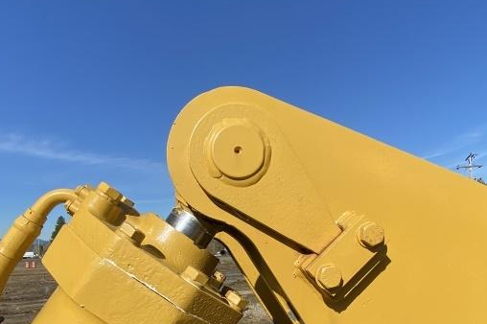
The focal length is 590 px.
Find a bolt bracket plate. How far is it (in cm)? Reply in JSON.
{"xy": [344, 259], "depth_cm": 75.6}
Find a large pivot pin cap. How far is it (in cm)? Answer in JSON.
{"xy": [238, 151], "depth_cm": 75.7}
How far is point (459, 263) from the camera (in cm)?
78.4
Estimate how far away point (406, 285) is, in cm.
77.6
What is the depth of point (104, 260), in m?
0.668
